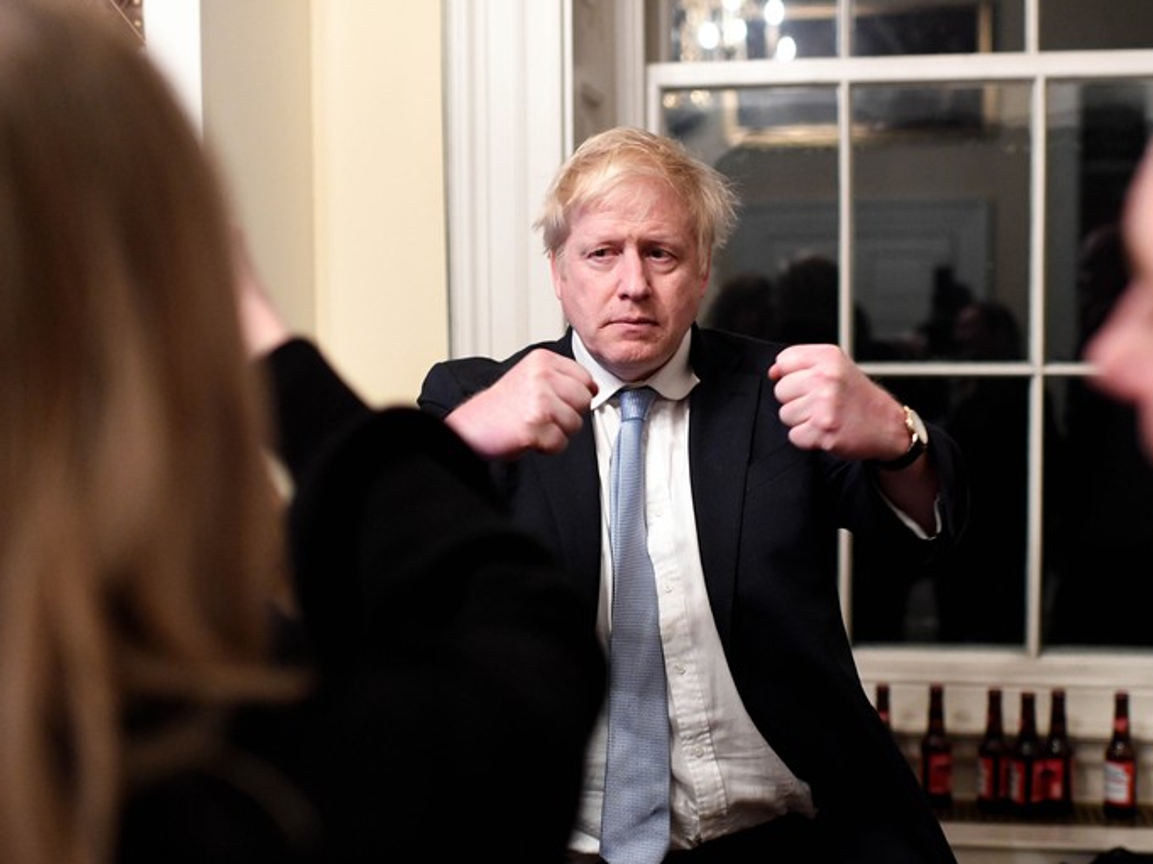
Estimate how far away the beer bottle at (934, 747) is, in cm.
277.7
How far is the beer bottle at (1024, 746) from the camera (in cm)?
278.3
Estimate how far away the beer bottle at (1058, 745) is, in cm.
277.1
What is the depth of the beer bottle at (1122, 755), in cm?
275.6
